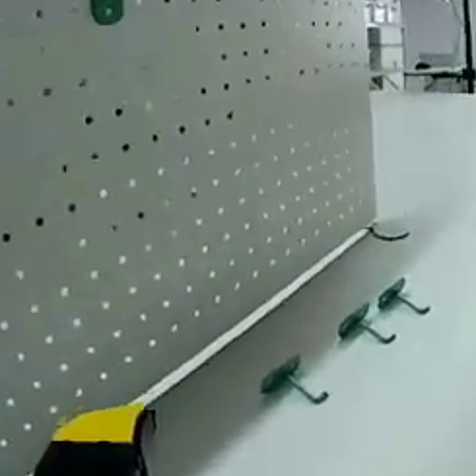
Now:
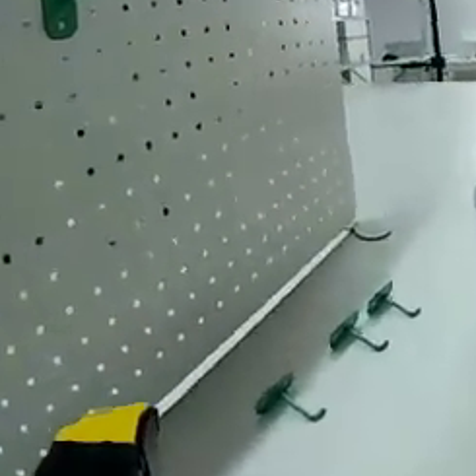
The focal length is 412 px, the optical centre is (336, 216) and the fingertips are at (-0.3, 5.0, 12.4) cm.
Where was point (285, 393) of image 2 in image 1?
[291, 375]
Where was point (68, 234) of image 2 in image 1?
[100, 204]
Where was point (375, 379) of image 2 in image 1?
[383, 372]
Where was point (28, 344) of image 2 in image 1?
[51, 305]
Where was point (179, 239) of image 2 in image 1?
[203, 221]
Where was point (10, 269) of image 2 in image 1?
[41, 232]
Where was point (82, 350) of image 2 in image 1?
[102, 315]
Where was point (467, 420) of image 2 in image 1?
[472, 420]
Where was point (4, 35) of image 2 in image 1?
[53, 18]
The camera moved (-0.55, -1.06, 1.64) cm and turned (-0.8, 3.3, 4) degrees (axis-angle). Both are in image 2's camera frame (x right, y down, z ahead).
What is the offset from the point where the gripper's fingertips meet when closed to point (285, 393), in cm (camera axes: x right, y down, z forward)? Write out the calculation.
Same point in image 1: (291, 375)
Lens distortion: too large to triangulate
Depth ≈ 31.0 cm
Right of the camera ≈ -4.1 cm
Down from the camera ≈ 14.4 cm
From the fingertips = (right, down, depth) - fingertips = (-4.1, 14.4, 31.0) - (-0.3, 5.0, 12.4) = (-3.8, 9.4, 18.6) cm
If I closed now, would that point be between the fingertips? no
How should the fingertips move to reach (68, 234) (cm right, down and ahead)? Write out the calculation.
Same point in image 1: (100, 204)
Lens distortion: too large to triangulate
Depth ≈ 22.2 cm
Right of the camera ≈ -17.0 cm
Down from the camera ≈ 1.1 cm
From the fingertips = (right, down, depth) - fingertips = (-17.0, 1.1, 22.2) - (-0.3, 5.0, 12.4) = (-16.7, -3.9, 9.8) cm
If I closed now, would that point be between the fingertips? no
